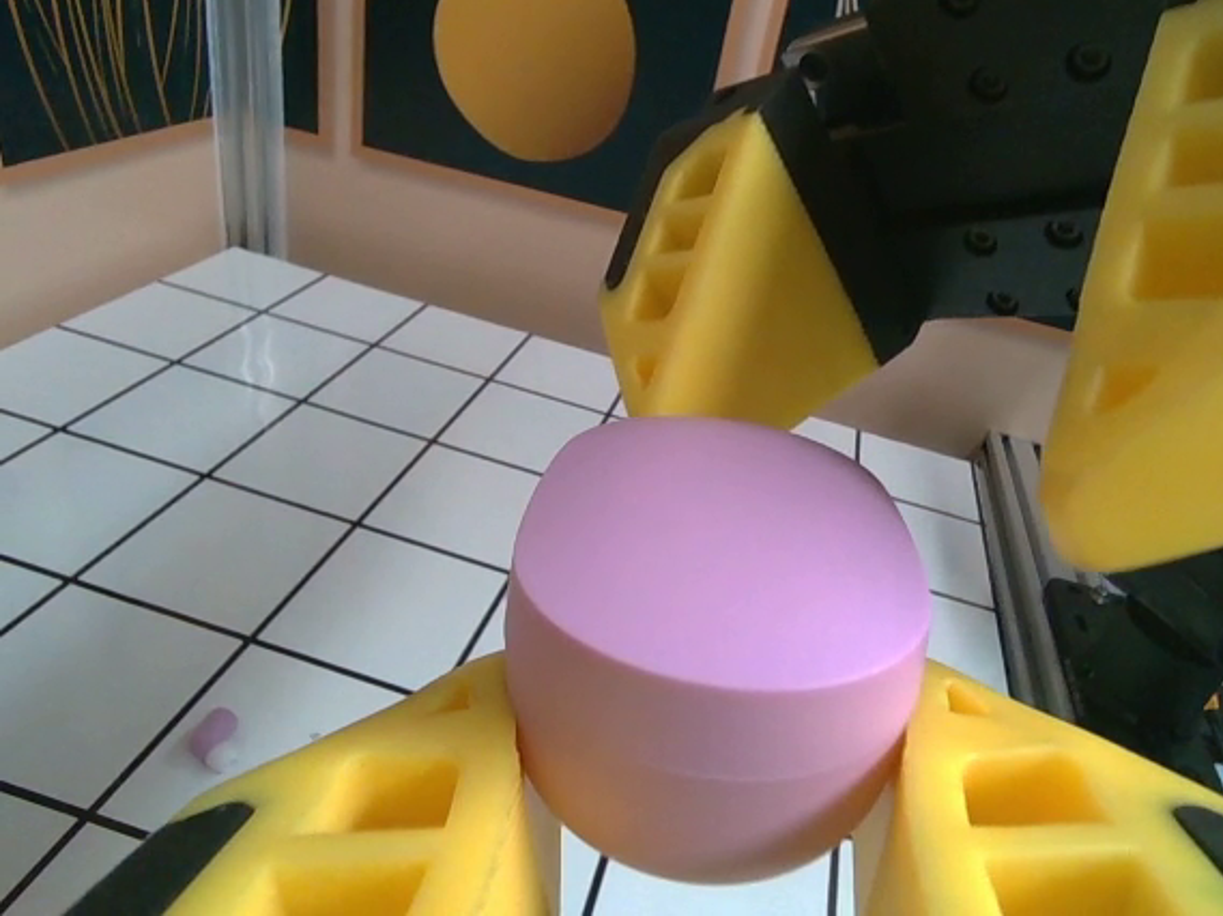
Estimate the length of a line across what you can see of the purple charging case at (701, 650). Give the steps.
True span: about 3.5 cm
Endpoints: (505, 622), (918, 681)
Span in pixels = sqrt((918 - 505)^2 + (681 - 622)^2) = 417 px
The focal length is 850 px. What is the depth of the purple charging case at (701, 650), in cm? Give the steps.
Depth = focal length * true span / span in pixels = 850 * 3.5 / 417 = 7.1 cm
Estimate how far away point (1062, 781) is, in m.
0.068
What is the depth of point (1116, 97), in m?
0.130
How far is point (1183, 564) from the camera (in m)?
0.432
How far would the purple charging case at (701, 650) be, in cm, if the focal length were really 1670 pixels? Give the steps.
Depth = focal length * true span / span in pixels = 1670 * 3.5 / 417 = 14.0 cm
